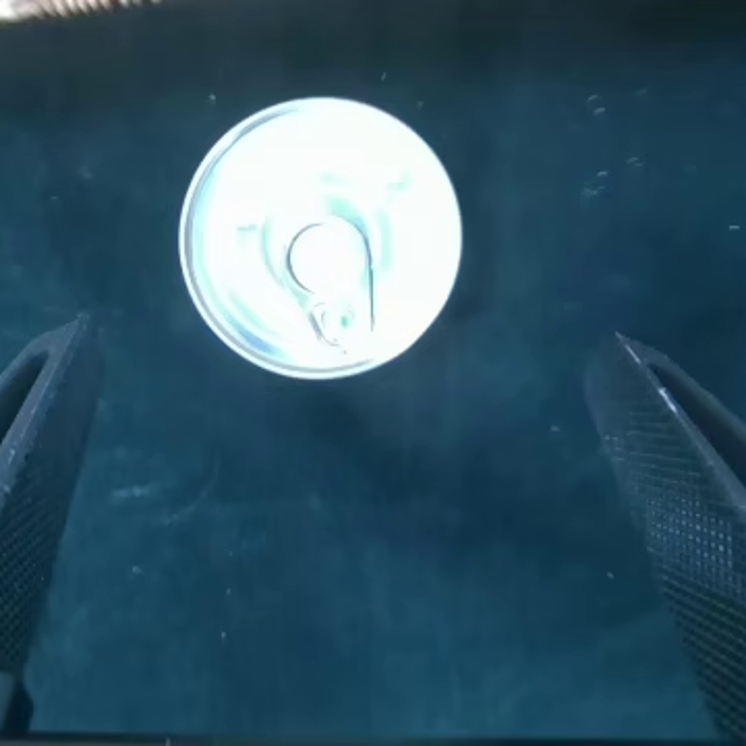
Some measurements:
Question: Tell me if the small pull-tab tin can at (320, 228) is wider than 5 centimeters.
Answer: Yes.

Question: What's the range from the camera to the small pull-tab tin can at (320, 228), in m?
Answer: 0.157 meters.

